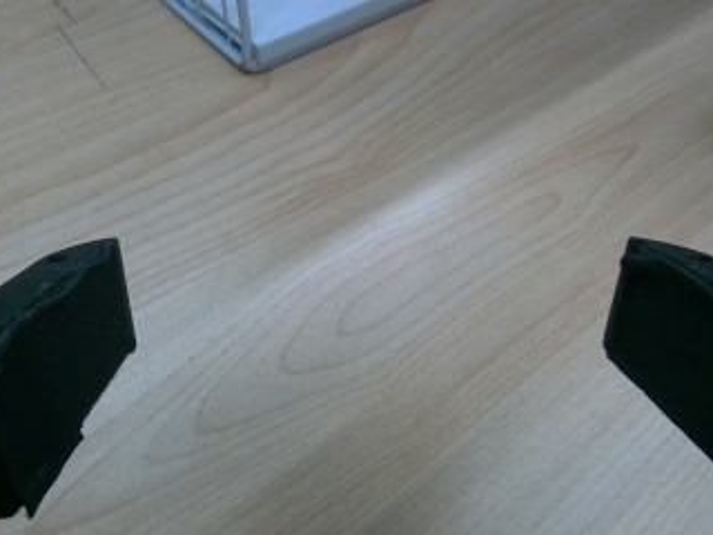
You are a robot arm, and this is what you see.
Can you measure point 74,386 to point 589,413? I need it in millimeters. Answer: 137
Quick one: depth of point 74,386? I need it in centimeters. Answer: 7.0
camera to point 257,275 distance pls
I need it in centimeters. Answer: 16.5
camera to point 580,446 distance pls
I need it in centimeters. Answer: 14.0
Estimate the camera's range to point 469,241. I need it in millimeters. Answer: 178
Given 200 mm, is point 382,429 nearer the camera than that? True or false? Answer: True.
